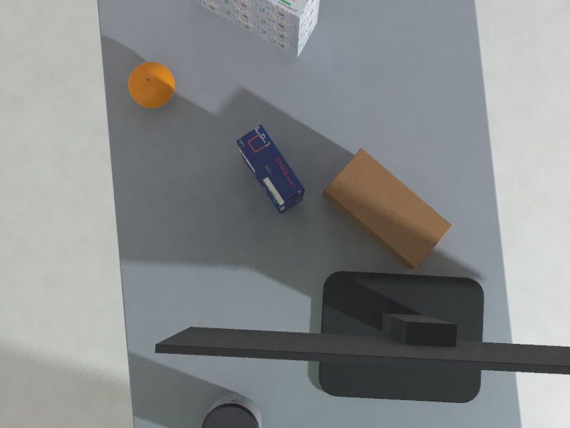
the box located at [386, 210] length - 154 mm
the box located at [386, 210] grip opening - 80 mm
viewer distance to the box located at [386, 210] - 1301 mm
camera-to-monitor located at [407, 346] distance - 1094 mm
